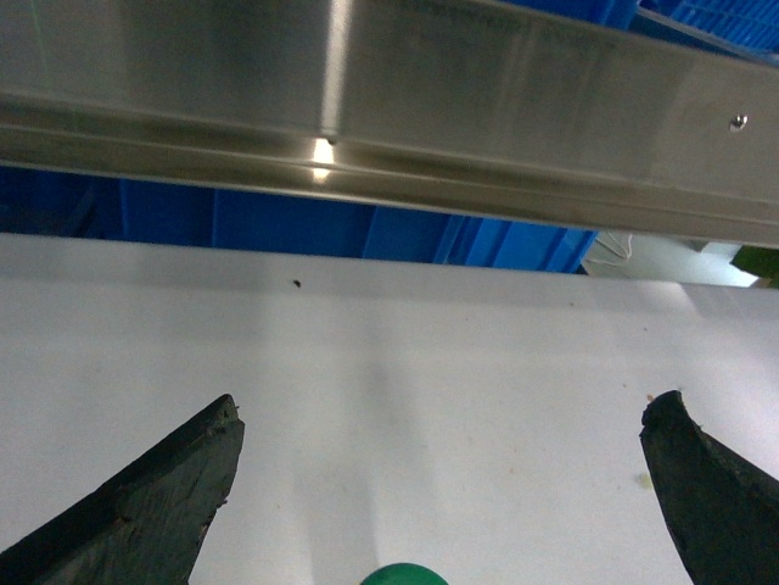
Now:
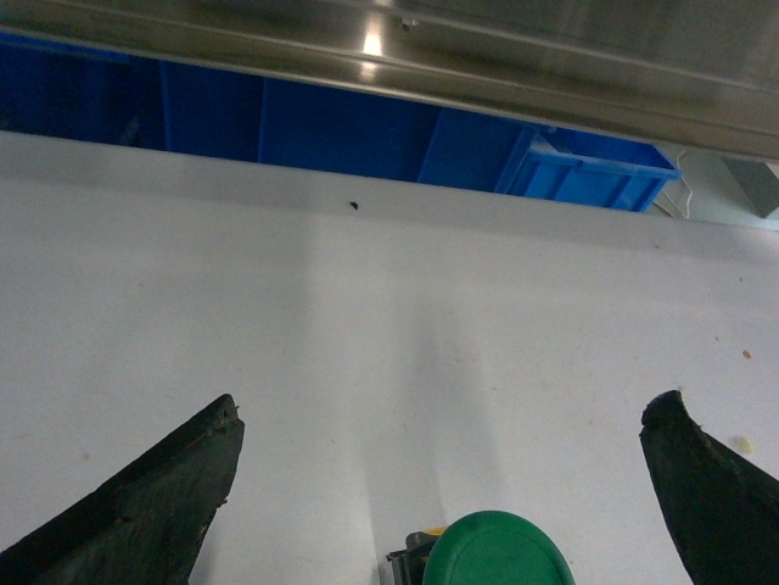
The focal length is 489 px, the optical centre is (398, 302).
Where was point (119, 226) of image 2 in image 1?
[78, 315]
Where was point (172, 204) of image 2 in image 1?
[127, 291]
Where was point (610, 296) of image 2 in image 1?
[529, 353]
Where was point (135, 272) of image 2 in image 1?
[93, 358]
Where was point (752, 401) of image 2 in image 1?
hidden
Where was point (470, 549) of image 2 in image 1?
out of view
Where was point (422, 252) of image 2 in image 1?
[360, 324]
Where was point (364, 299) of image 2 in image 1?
[306, 370]
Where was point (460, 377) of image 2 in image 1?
[394, 437]
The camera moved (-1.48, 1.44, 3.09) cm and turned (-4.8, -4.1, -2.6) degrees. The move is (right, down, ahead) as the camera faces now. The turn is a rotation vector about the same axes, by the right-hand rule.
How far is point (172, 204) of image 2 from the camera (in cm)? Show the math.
Same point in image 1: (127, 291)
Lens distortion: small
With the camera's turn undone = (127, 291) rotated by (4.8, 4.1, 2.6) degrees = (171, 240)
Disparity in y = 240 - 204 = 36 px
Pixels from centre = 240 - 302 = -62 px
Depth = (focal length * move down - pixels from centre * move ahead) / disparity = (489 * 1.44 - (-62) * 3.09) / 36 = (704.16 - (-191.58)) / 36 = 895.74 / 36 = 24.9 cm
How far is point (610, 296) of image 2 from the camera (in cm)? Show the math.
Same point in image 1: (529, 353)
Lens distortion: small
With the camera's turn undone = (529, 353) rotated by (4.8, 4.1, 2.6) degrees = (565, 319)
Disparity in x = 565 - 610 = -45 px
Pixels from centre = 565 - 398 = 167 px
Depth = (focal length * move right - pixels from centre * move ahead) / disparity = (489 * (-1.48) - 167 * 3.09) / (-45) = (-723.72 - 516.03) / (-45) = -1239.75 / (-45) = 27.6 cm
